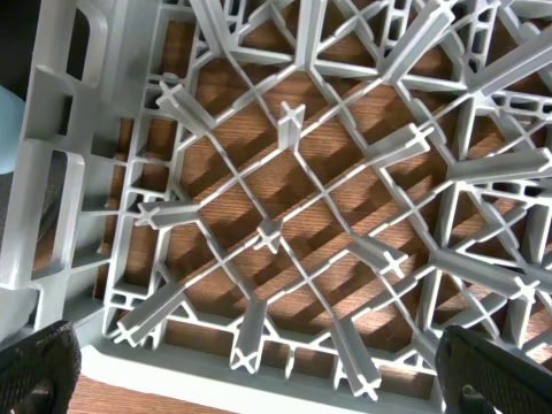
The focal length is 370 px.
Prompt: Does the surface at x=326, y=221 appear deeper in the image than the surface at x=77, y=355?
Response: Yes.

Prompt: I want to know how far the surface at x=292, y=16 is from the surface at x=178, y=245.
Response: Around 17 centimetres.

Prompt: What's the camera's distance to the surface at x=292, y=16?
Response: Around 24 centimetres.

Prompt: What's the distance from my viewpoint to the surface at x=178, y=245?
Response: Around 26 centimetres.

Prompt: Give me the range from the camera to the surface at x=114, y=248.
Response: Around 24 centimetres.

Prompt: does the surface at x=16, y=90 sit further than 40 centimetres away from the lens
Response: No.

